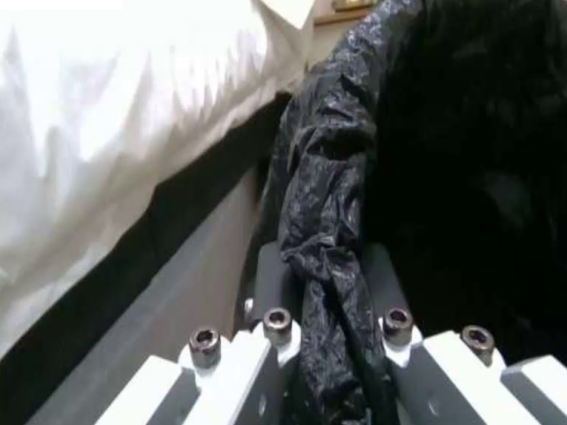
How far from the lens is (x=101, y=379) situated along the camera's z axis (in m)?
0.426

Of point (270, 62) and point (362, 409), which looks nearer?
point (362, 409)

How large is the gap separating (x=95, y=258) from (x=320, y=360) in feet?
1.253

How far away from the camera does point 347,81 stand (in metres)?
0.121

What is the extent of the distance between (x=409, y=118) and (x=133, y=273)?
441mm

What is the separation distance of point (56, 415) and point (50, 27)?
294 millimetres

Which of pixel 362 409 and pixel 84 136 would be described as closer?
pixel 362 409

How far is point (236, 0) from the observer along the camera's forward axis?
0.749m

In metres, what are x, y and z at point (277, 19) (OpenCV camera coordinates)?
(-0.013, -0.335, 0.854)

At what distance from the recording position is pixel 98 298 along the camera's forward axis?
44.2cm

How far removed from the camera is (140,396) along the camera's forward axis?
3.00 inches

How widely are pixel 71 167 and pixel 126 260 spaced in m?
0.164

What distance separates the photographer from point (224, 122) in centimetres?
66.8

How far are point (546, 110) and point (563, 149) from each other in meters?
0.020

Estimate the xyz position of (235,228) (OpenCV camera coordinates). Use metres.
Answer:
(-0.111, 0.028, 0.839)

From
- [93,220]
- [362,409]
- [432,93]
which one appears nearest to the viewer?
[362,409]

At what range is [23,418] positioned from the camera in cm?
35.3

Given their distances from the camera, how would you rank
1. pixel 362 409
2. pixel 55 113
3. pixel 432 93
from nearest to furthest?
pixel 362 409 → pixel 432 93 → pixel 55 113

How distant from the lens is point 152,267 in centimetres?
54.9

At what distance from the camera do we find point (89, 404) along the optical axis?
40.8 centimetres

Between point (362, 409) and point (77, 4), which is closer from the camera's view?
point (362, 409)

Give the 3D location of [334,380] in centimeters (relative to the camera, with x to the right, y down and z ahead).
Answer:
(1.3, 3.1, 8.8)
